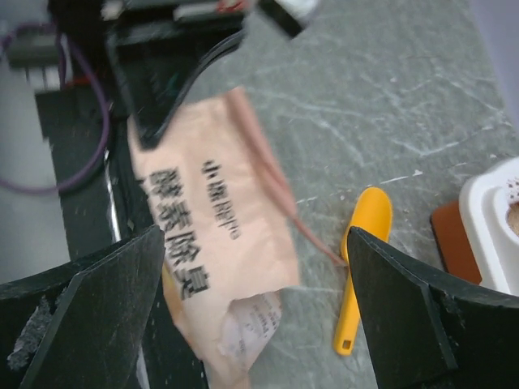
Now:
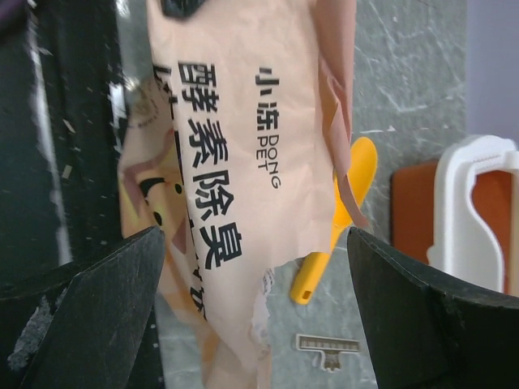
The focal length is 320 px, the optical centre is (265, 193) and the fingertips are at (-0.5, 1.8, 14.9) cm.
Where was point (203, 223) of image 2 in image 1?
[175, 268]
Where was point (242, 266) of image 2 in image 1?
[210, 296]
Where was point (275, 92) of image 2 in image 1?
[219, 174]
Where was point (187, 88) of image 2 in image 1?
[155, 187]
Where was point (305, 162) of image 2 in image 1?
[258, 216]
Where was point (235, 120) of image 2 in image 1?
[193, 199]
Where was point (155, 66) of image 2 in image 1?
[136, 180]
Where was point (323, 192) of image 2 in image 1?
[281, 237]
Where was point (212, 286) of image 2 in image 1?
[186, 312]
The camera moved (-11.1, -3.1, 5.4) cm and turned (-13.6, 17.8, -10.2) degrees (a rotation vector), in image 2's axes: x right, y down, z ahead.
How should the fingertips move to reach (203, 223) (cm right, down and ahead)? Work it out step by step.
Same point in image 1: (175, 268)
Lens distortion: small
Without the rotation = (175, 268) rotated by (13.6, -17.8, 10.2) degrees = (50, 167)
Parallax in x = 50 - 203 = -153 px
Pixels from centre = 50 - 265 = -215 px
Depth = (focal length * move right - pixels from centre * move ahead) / parallax = (320 * (-11.1) - (-215) * 5.4) / (-153) = (-3552 - (-1161)) / (-153) = -2391 / (-153) = 15.6 cm
Right of the camera = (x - centre x) * depth / focal length = (203 - 265) * 15.6 / 320 = -3.0 cm
Down from the camera = (y - centre y) * depth / focal length = (223 - 193) * 15.6 / 320 = 1.5 cm
From the fingertips = (right, down, depth) - fingertips = (-3.0, 1.5, 15.6) - (-0.5, 1.8, 14.9) = (-2.5, -0.3, 0.7) cm
Between the fingers? maybe
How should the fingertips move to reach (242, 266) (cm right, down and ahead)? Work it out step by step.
Same point in image 1: (210, 296)
Lens distortion: small
Without the rotation = (210, 296) rotated by (13.6, -17.8, 10.2) degrees = (91, 202)
Parallax in x = 91 - 242 = -151 px
Pixels from centre = 91 - 265 = -174 px
Depth = (focal length * move right - pixels from centre * move ahead) / parallax = (320 * (-11.1) - (-174) * 5.4) / (-151) = (-3552 - (-939.6)) / (-151) = -2612.4 / (-151) = 17.3 cm
Right of the camera = (x - centre x) * depth / focal length = (242 - 265) * 17.3 / 320 = -1.2 cm
Down from the camera = (y - centre y) * depth / focal length = (266 - 193) * 17.3 / 320 = 3.9 cm
From the fingertips = (right, down, depth) - fingertips = (-1.2, 3.9, 17.3) - (-0.5, 1.8, 14.9) = (-0.7, 2.1, 2.4) cm
Between the fingers? no
